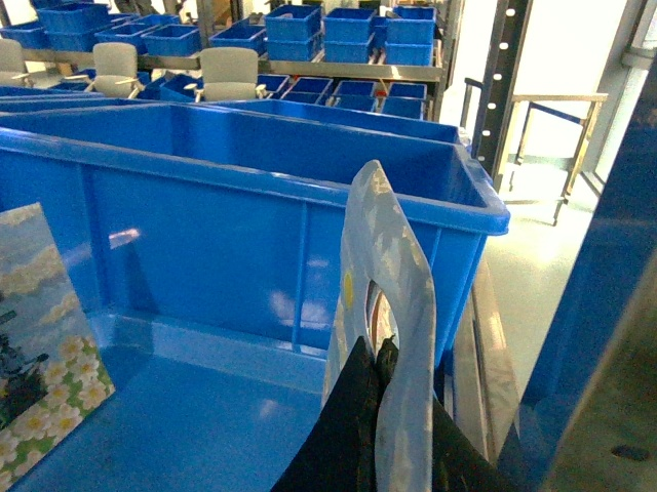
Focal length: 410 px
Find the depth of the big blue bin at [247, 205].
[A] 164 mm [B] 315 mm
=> [B]
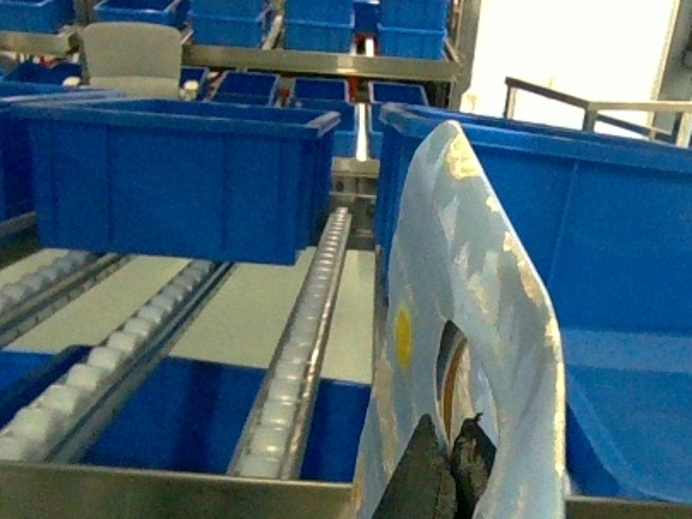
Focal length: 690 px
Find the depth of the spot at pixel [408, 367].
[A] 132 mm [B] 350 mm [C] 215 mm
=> [A]
